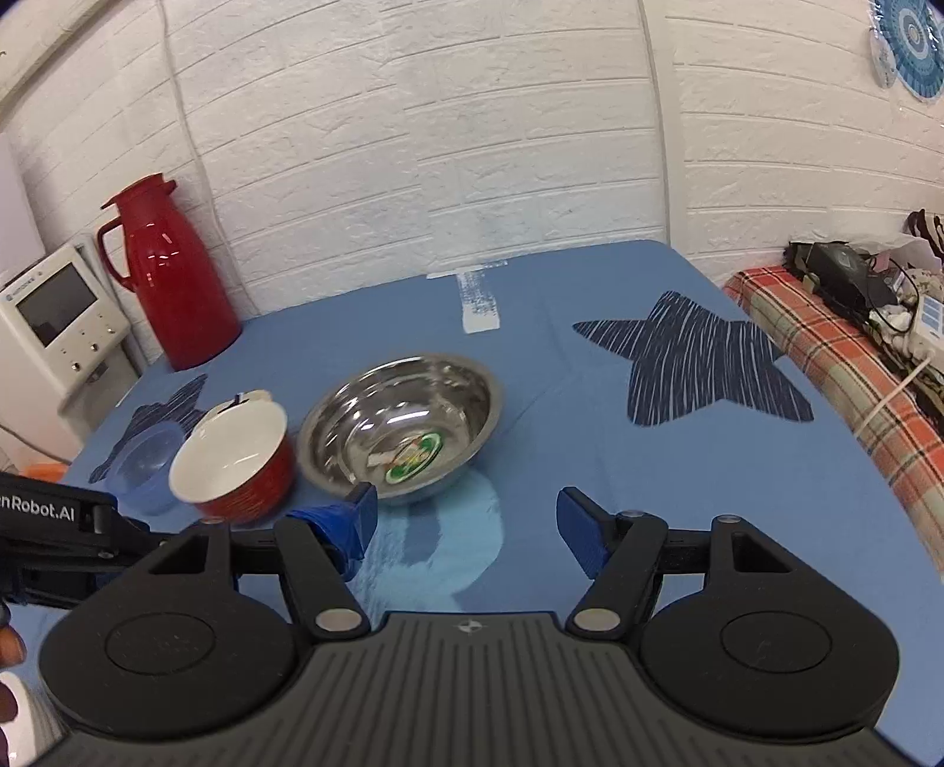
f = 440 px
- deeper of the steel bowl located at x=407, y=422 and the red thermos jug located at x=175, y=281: the red thermos jug
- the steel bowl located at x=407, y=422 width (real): 14.1 centimetres
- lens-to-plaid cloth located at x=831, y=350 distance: 42.7 centimetres
